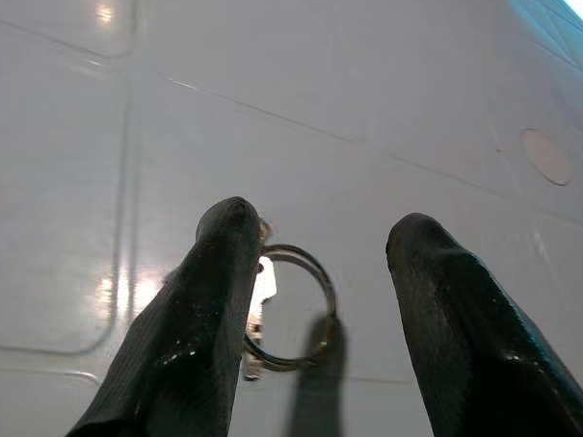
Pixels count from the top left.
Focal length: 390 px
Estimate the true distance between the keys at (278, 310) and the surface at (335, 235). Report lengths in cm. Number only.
4.2
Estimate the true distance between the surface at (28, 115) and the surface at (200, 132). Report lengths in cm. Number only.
5.7
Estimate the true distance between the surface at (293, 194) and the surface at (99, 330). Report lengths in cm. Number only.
8.4
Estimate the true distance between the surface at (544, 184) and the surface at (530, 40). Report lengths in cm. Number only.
19.0
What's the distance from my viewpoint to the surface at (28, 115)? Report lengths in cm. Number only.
12.9
